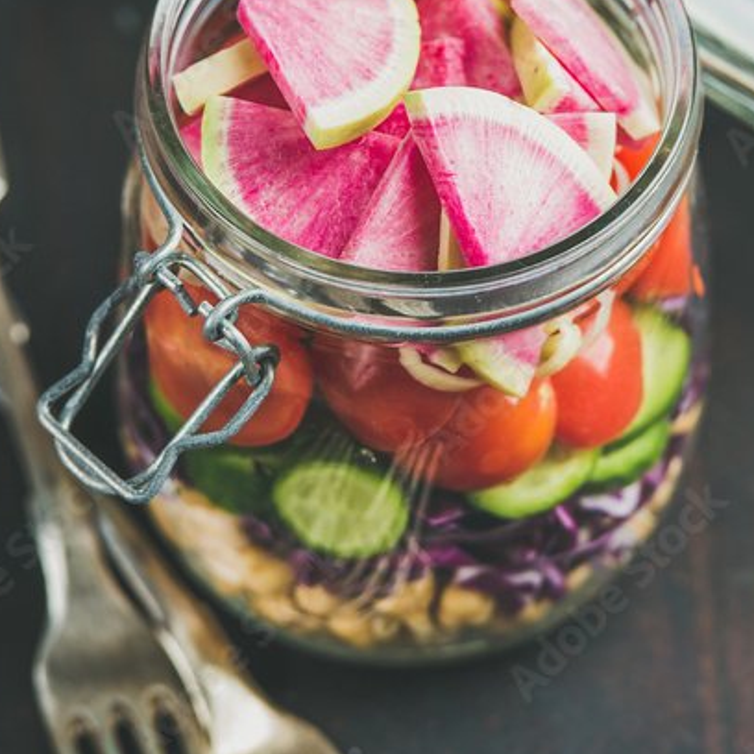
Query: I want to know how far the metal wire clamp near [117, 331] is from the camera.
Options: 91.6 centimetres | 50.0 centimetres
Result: 50.0 centimetres
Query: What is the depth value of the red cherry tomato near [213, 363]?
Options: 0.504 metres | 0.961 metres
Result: 0.504 metres
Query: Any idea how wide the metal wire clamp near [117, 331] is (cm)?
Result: 3.0 centimetres
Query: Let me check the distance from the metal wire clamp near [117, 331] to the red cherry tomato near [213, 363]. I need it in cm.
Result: 1.7 centimetres
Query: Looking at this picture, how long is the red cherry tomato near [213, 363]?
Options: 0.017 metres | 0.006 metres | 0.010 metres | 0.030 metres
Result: 0.030 metres
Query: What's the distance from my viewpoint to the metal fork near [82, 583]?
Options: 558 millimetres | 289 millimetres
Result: 558 millimetres
